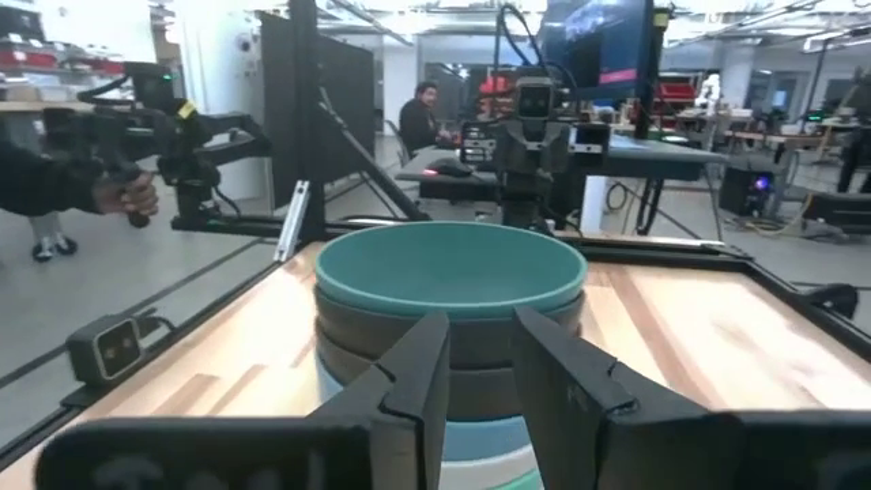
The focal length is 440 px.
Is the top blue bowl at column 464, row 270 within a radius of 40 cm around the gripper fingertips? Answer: yes
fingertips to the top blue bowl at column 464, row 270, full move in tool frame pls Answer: right by 0.9 cm, then down by 6.8 cm, then forward by 18.8 cm
